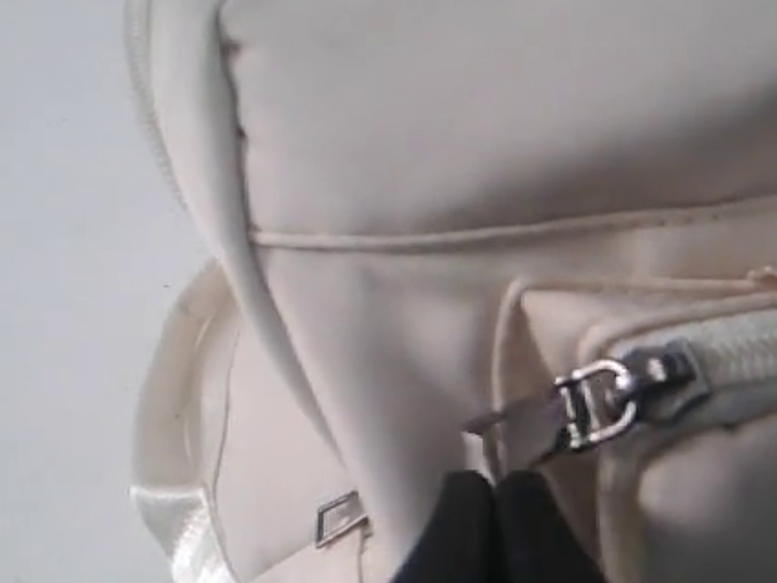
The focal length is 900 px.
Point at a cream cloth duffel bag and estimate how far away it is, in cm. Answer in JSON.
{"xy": [691, 174], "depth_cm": 12.2}
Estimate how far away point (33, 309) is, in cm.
38.5
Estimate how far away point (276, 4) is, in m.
0.125
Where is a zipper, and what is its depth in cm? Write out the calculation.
Position in the image: (688, 379)
Endpoints: (633, 337), (655, 431)
Size in the image = √((655 - 633)² + (431 - 337)²) = 97 px
True size ≈ 1.2 cm
Depth = focal length · true size / size in the image = 900 · 1.2 / 97 = 11.1 cm
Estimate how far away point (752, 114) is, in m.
0.117
